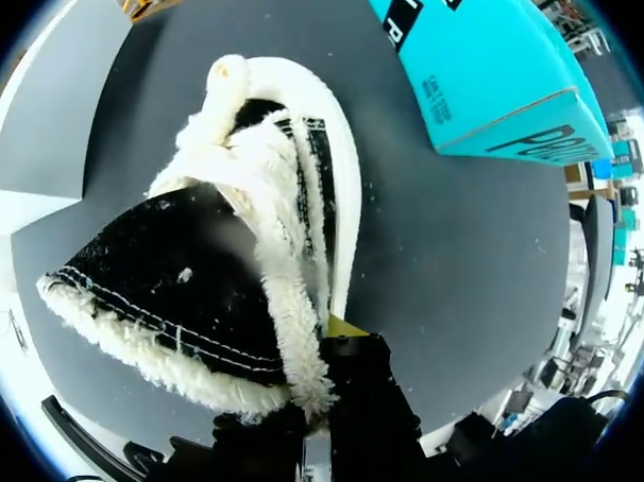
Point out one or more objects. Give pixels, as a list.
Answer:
- shoe [182, 270]

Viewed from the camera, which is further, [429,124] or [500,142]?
[429,124]

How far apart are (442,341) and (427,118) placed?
228mm

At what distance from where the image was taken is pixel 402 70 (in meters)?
0.177

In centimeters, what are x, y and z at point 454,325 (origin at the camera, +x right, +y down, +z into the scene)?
(14.3, 9.3, 20.1)

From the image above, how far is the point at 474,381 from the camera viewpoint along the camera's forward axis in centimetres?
22.0

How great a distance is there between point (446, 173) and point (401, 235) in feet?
0.269

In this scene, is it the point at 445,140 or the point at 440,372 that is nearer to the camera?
the point at 445,140

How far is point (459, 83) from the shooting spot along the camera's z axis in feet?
0.384

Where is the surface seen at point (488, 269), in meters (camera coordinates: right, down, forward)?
(0.191, 0.034, 0.205)

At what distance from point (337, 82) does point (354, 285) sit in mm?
182

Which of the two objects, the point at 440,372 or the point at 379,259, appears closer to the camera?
the point at 379,259

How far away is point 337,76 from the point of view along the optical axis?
0.551ft

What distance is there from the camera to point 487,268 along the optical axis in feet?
0.671

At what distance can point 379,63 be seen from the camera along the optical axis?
173mm

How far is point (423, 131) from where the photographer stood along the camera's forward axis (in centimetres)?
18.3

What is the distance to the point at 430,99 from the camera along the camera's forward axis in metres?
0.158

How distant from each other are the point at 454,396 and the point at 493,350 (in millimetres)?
84
